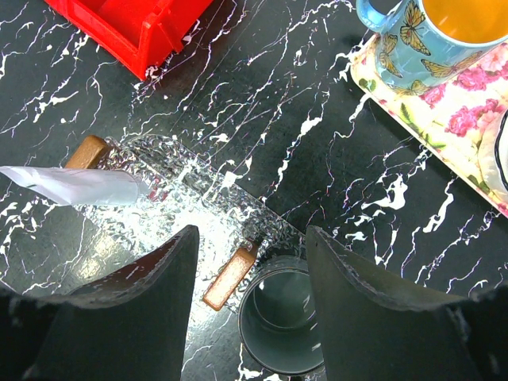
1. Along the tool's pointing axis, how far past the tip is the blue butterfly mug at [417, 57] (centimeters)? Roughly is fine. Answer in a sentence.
Only counting the approach direction, the blue butterfly mug at [417, 57] is forward of the fingertip plane by 18 cm.
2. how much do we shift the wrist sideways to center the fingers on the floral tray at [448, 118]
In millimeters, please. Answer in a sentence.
Relative to the jaws, the side-to-side position of the floral tray at [448, 118] is 217 mm right.
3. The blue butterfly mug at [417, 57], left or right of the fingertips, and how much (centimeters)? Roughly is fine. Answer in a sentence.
With respect to the gripper tips, the lateral displacement of the blue butterfly mug at [417, 57] is 14 cm right.
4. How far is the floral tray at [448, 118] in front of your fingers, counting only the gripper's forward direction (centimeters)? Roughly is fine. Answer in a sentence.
Moving straight along its axis, the tool tip reaches the level of the floral tray at [448, 118] after 20 cm.
